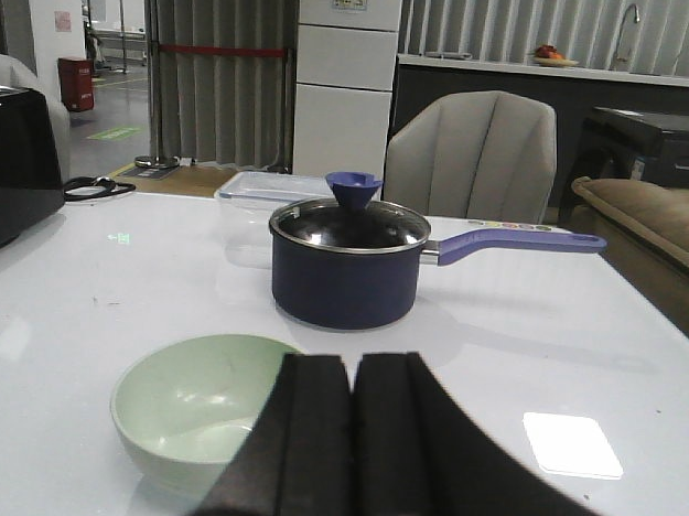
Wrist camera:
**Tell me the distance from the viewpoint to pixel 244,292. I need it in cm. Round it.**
61 cm

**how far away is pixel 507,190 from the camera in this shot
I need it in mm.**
1542 mm

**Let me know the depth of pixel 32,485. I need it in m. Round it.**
0.34 m

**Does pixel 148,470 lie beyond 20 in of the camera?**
no

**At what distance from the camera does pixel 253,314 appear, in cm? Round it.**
57 cm

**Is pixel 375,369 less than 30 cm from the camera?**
yes

